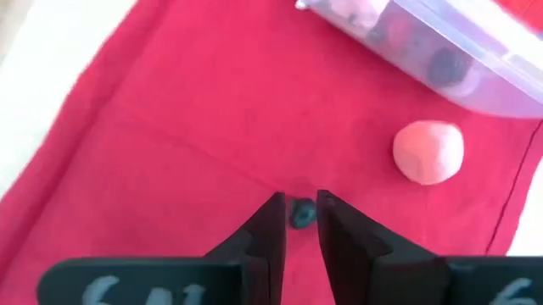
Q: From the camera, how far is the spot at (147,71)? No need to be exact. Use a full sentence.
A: The z-distance from the camera to the spot at (147,71) is 12 cm.
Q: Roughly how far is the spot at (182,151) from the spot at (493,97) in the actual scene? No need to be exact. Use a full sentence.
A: A straight line from the spot at (182,151) to the spot at (493,97) would be 14 cm long.
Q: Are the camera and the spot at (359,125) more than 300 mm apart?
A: nope
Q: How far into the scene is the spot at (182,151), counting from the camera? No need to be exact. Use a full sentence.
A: The estimated depth of the spot at (182,151) from the camera is 12 cm.
